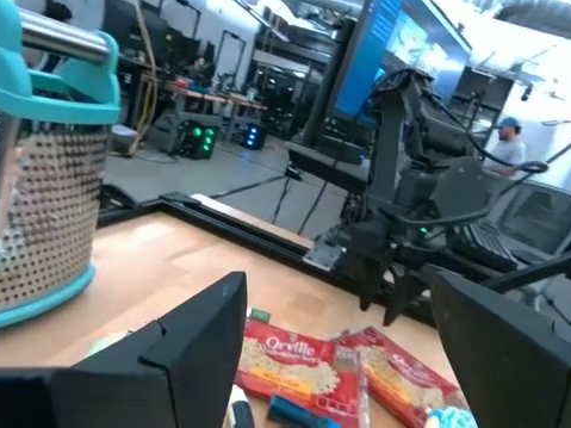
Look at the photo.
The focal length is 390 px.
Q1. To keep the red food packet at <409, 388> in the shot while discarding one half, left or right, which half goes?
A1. Left.

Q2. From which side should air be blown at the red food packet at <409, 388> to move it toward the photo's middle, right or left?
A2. Right.

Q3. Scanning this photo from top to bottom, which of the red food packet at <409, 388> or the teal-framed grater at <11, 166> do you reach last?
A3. The red food packet.

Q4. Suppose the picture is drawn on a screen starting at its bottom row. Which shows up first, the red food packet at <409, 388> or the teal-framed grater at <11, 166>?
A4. The red food packet.

